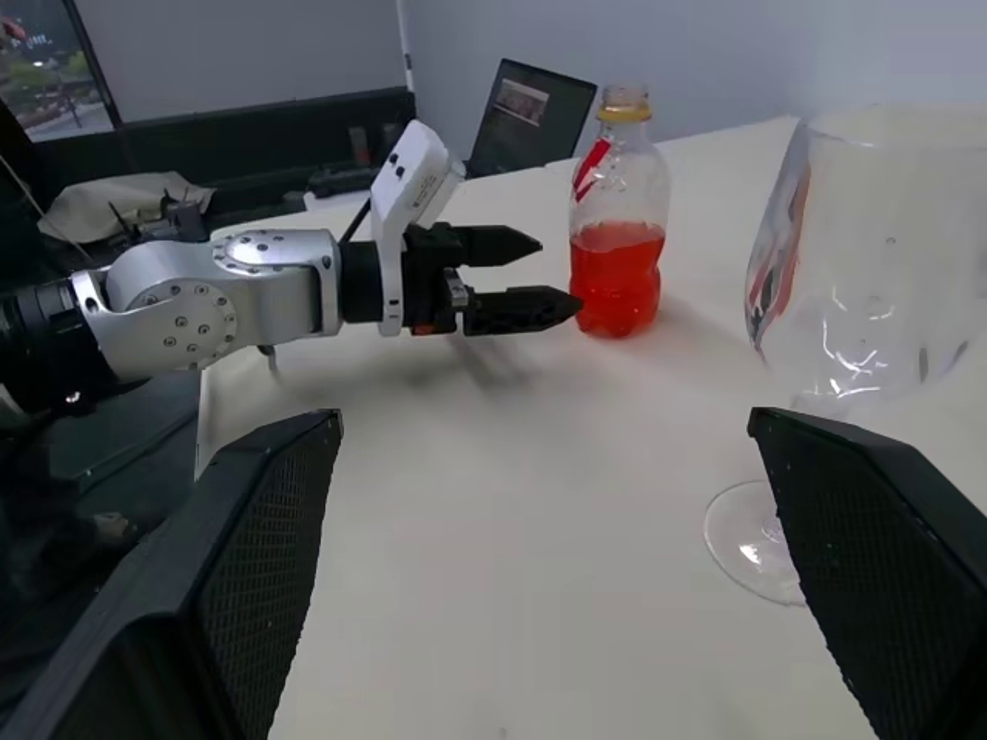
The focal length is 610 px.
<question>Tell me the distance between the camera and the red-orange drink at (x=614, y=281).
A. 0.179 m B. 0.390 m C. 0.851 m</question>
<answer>B. 0.390 m</answer>
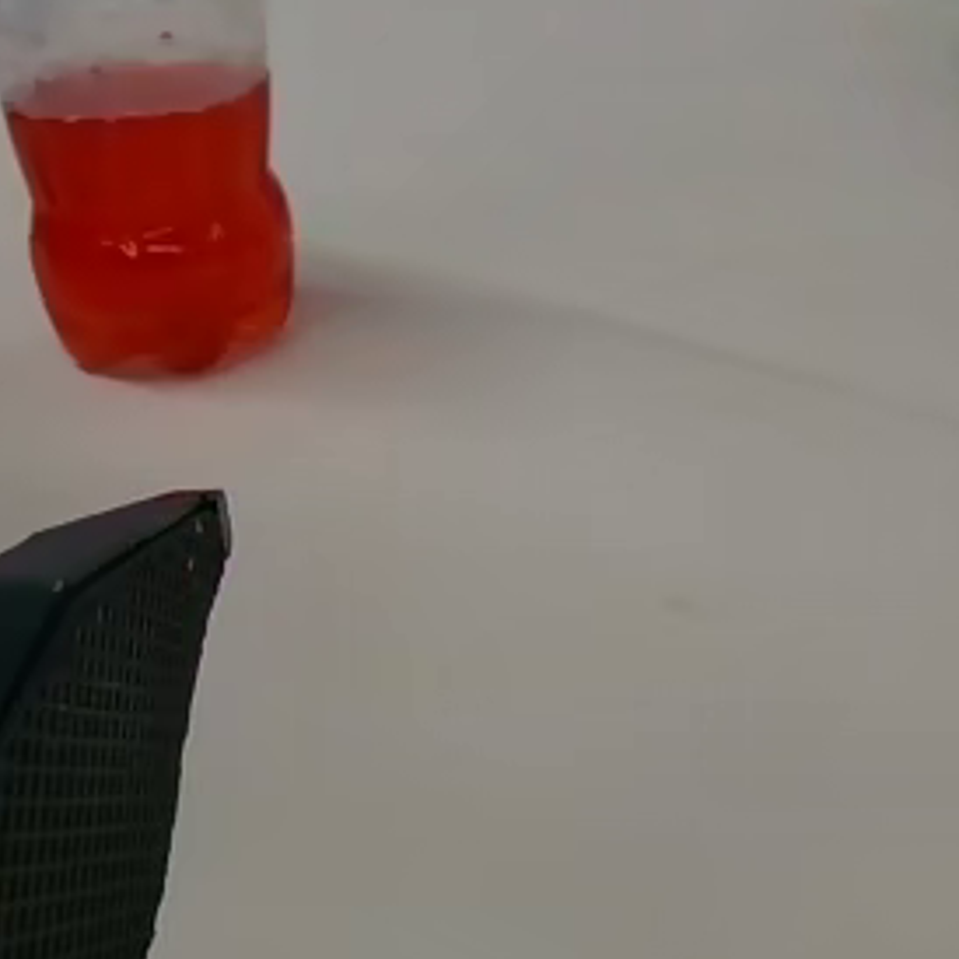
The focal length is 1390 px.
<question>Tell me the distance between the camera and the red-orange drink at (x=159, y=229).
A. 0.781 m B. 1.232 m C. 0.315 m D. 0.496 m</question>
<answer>C. 0.315 m</answer>
